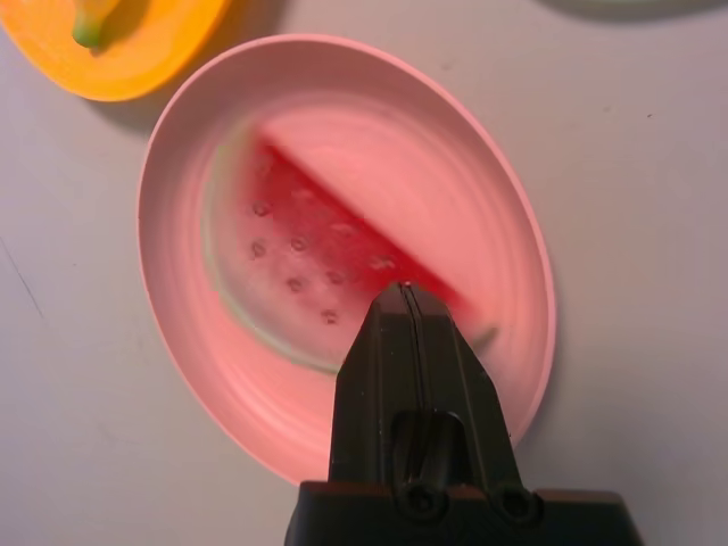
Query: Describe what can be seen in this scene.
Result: A black gripper reaches over a pink dish holding what looks like a toy watermelon slice with a red face and pale green rind. The dish sits on a light grey surface. Part of an orange dish with a green-tipped object in it shows at the top left, and the edge of a pale object is at the top right.
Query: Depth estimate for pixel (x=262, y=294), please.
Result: Approx. 0.215 meters.
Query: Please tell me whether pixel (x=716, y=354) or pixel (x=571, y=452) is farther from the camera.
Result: Pixel (x=571, y=452).
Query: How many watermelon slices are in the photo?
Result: One
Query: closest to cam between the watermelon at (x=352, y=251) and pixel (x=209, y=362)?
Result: The watermelon at (x=352, y=251).
